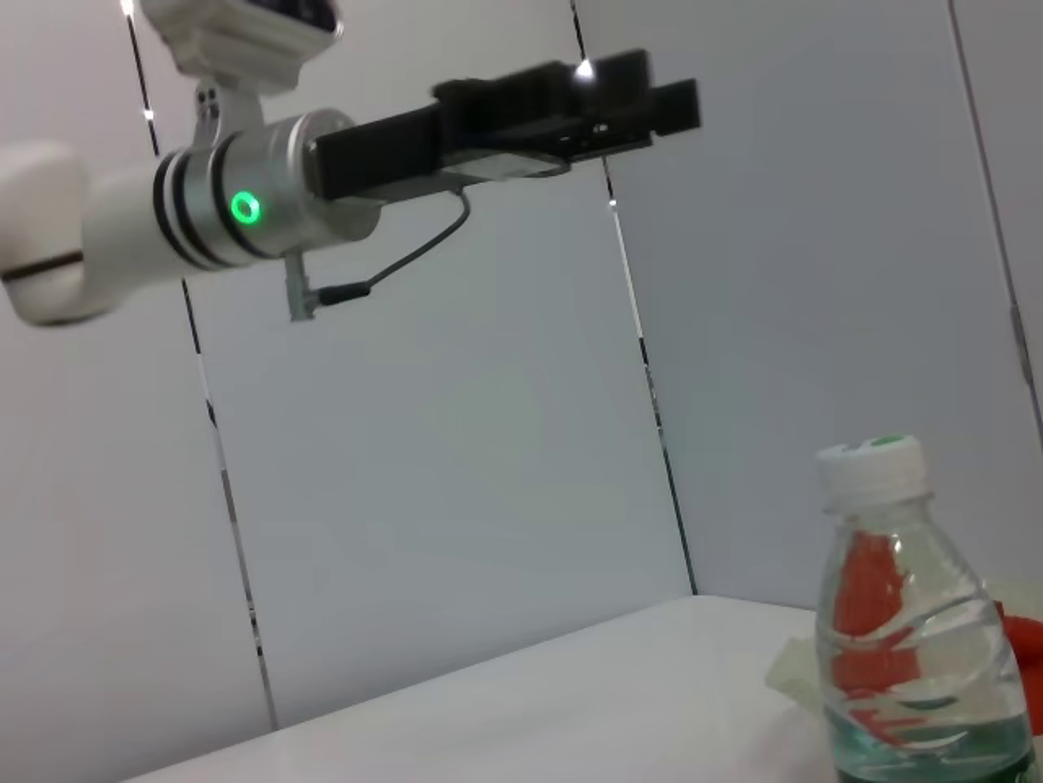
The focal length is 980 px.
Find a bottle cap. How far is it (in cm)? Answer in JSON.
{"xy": [882, 472], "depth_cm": 29.4}
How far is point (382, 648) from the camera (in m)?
0.858
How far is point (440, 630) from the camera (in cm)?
87.8
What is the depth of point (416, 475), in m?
0.880
